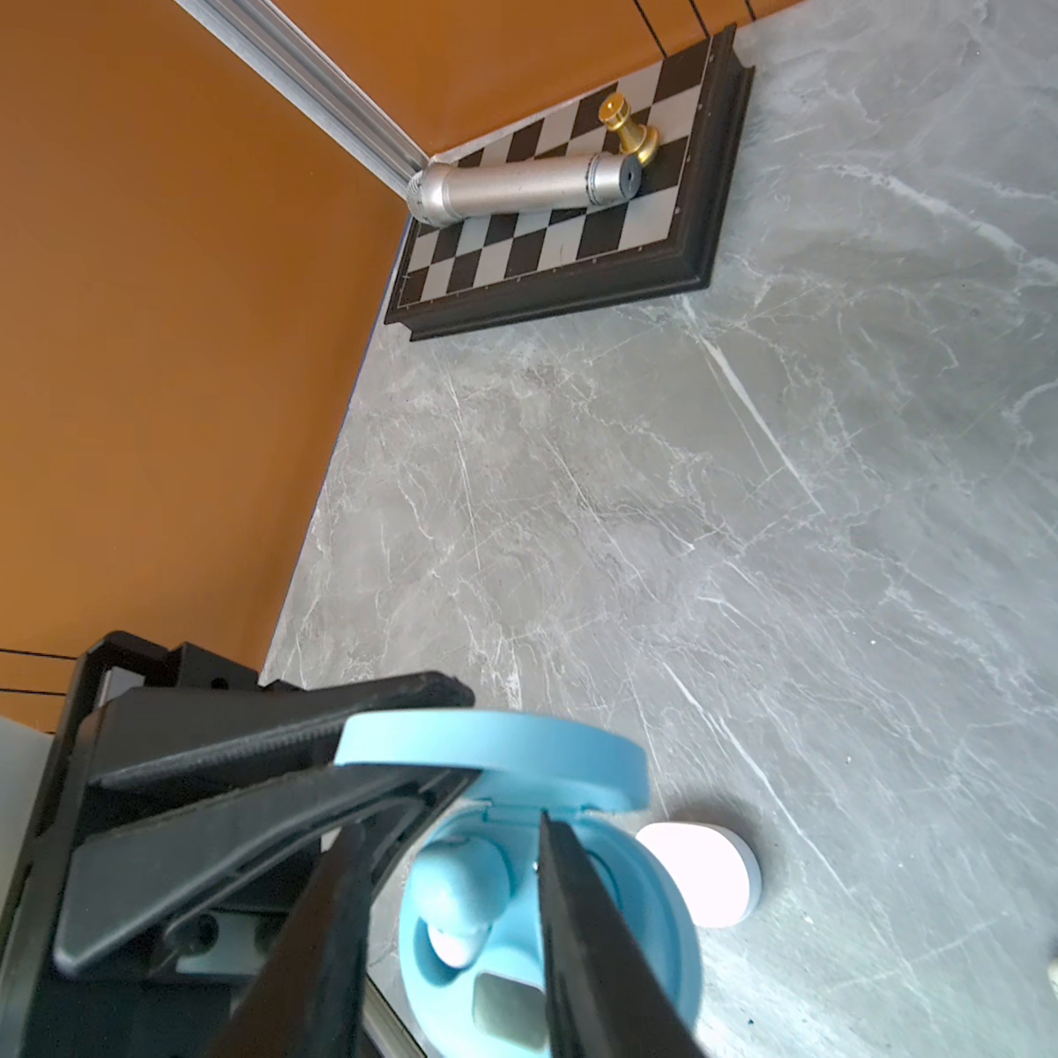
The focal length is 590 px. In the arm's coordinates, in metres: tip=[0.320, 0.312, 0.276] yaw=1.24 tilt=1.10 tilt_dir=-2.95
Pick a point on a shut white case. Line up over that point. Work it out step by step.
Shut white case: at (699, 869)
Going straight down, the gripper lands at: (513, 850)
Gap right in the picture ~ -0.067 m (measured parallel to the ground, though from here the point appears right of the landing spot)
Gap up in the picture ~ -0.021 m
Picture right, in the arm's axes = (cos(yaw), sin(yaw)) = (cos(1.24), sin(1.24)) = (0.325, 0.946)
Picture up, in the arm's axes = (-sin(yaw), cos(yaw)) = (-0.946, 0.325)
Move = gap right * picture right + gap up * picture up = -0.067 * (0.325, 0.946) + (-0.021) * (-0.946, 0.325) = (-0.002, -0.070) m
New position = tip + move = (0.320, 0.312) + (-0.002, -0.070) = (0.318, 0.242) m
Length of the move = sqrt((-0.002)**2 + (-0.070)**2) = 0.070 m
Lined up already (within 0.02 m)? 0.070 >= 0.02, so no
